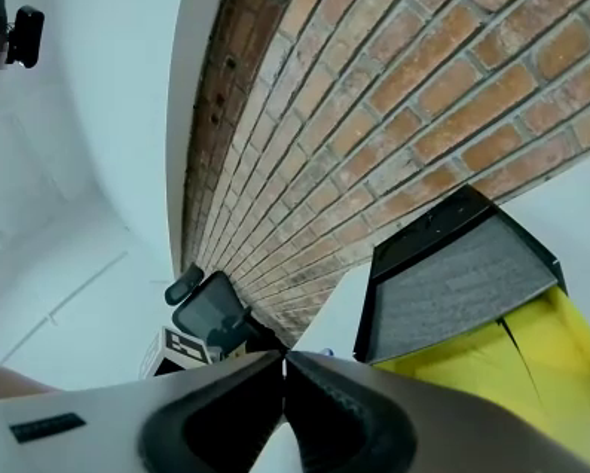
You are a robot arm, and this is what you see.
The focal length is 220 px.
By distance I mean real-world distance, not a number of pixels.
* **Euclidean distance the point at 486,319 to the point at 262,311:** 139.0 cm
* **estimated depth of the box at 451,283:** 21.0 cm
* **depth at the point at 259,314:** 149.1 cm
